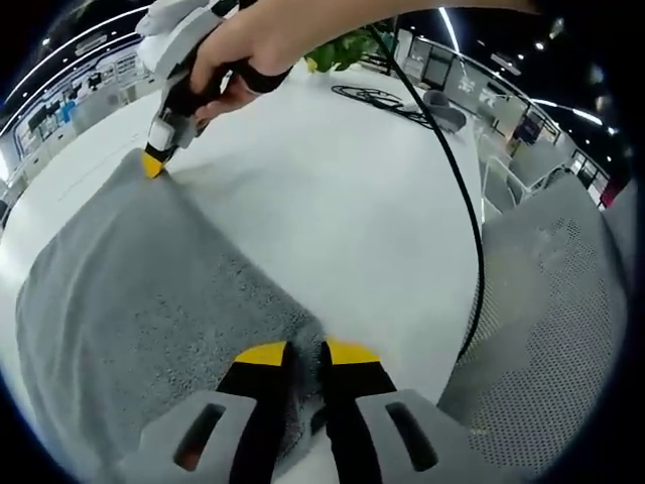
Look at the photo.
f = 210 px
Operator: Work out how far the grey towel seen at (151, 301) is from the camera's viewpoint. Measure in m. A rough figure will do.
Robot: 0.11
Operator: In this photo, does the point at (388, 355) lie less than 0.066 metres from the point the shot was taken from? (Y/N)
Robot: N
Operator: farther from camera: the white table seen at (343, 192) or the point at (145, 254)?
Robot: white table seen at (343, 192)
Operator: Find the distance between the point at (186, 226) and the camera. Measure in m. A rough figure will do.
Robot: 0.16
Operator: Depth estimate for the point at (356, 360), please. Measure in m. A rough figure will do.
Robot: 0.09
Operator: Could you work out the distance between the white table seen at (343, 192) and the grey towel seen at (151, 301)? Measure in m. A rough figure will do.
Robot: 0.20
